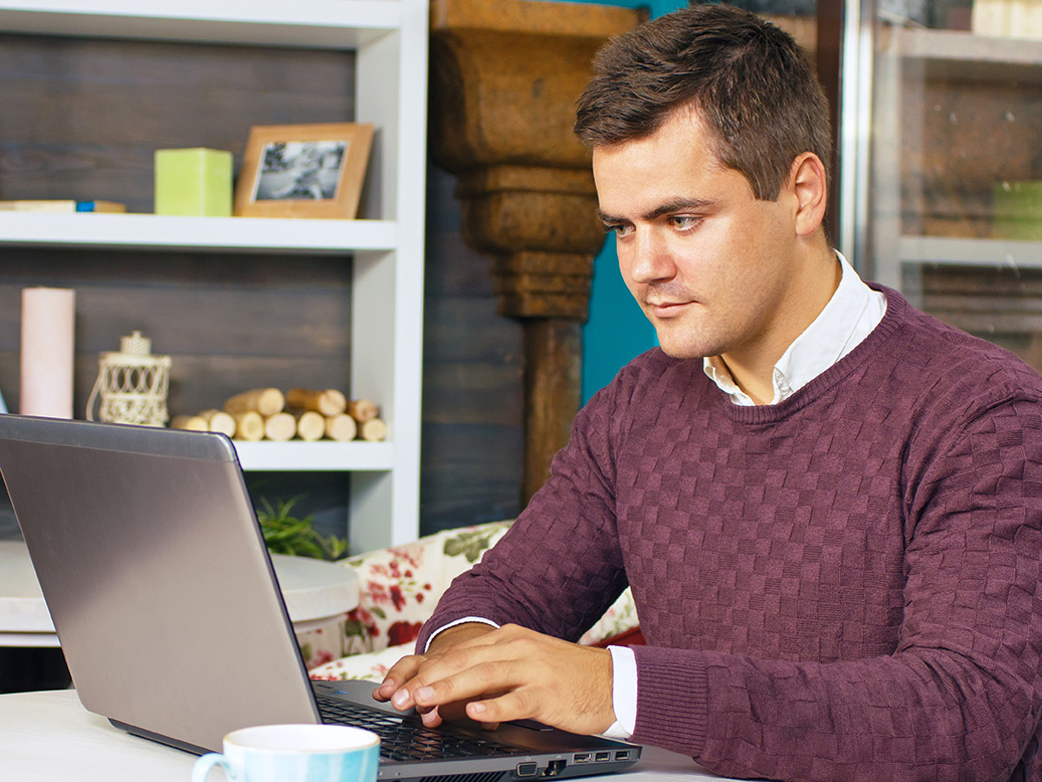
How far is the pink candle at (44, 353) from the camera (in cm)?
281.6
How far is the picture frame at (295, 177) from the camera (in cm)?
290.4
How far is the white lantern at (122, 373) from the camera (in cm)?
284.6
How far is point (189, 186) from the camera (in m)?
2.83
